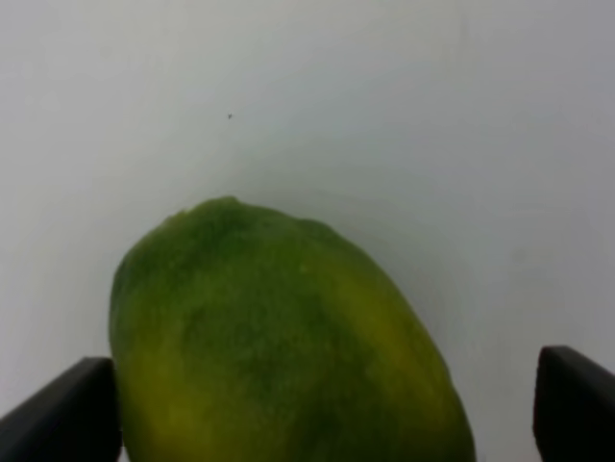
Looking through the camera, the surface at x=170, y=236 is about 10.8 cm away.
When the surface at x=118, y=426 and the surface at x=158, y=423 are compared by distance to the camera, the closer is the surface at x=158, y=423.
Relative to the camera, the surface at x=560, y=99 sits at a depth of 15.2 cm.
